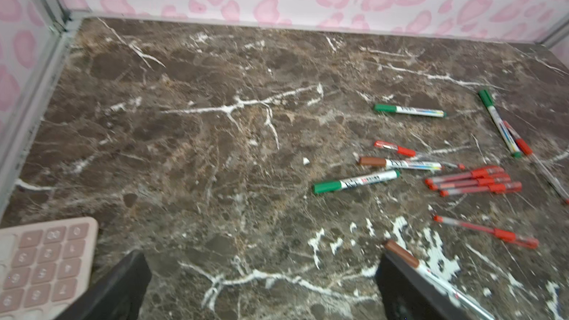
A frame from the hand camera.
Q1. How big is the gap between the gripper tips and the green cap at (330, 186)? [centimetres]
A1. Around 26.3cm.

Q2. Tell me how far the end effector's fingertips are from the green-capped marker at (376, 177). [centimetres]
A2. Around 31.2cm.

Q3. Gripper vs the pink calculator at (19, 275) in the camera picture: move up or move down to point straight at it?
A3. Down.

Q4. Align with the pink calculator at (19, 275): left or right?
A4. Left.

